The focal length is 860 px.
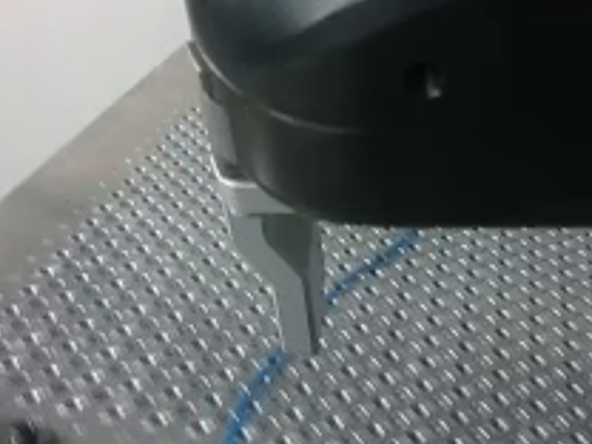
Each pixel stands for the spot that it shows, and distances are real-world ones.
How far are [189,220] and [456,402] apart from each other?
22.7cm

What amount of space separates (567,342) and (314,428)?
167mm

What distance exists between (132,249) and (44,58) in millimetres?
1172

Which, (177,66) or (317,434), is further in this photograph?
(177,66)

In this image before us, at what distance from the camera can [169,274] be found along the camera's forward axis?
51.8 centimetres

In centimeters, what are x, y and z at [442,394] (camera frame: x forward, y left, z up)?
(43.5, -7.5, -8.8)

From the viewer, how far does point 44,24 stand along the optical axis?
158.6cm

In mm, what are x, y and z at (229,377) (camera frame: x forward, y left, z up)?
(441, 34, -79)

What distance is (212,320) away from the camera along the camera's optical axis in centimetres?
48.1

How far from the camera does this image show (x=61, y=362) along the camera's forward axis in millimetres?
441

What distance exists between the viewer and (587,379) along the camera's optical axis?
45.3 centimetres

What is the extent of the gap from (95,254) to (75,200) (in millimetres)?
67

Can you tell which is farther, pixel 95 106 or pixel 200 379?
pixel 95 106

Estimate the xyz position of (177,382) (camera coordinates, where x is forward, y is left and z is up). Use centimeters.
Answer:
(43.2, 5.8, -8.0)

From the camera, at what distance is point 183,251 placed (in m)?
0.540

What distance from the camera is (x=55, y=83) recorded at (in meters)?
1.638

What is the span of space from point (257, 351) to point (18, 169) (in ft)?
4.573

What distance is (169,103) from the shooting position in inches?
29.21

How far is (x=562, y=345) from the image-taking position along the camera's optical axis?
1.564 ft

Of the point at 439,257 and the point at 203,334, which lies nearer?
the point at 203,334

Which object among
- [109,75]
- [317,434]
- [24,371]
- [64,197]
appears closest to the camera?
[317,434]

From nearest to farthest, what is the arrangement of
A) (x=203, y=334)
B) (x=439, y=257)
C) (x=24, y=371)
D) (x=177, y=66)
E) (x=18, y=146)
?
(x=24, y=371) < (x=203, y=334) < (x=439, y=257) < (x=177, y=66) < (x=18, y=146)

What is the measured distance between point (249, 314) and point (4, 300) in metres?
0.129
